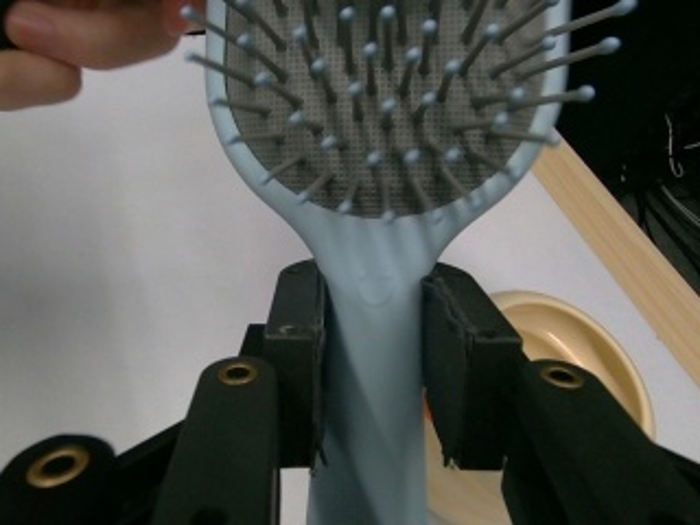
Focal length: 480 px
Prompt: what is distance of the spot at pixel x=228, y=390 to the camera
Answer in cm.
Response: Approx. 6.1 cm.

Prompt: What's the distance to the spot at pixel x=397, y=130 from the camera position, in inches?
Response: Approx. 3.3 in.

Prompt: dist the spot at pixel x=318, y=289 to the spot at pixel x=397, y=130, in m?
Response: Approx. 0.031 m.

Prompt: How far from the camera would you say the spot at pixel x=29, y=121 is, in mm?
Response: Approx. 341 mm.

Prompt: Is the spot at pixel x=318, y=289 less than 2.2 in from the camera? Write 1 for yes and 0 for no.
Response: 0

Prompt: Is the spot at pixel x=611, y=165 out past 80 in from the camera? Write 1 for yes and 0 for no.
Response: 0

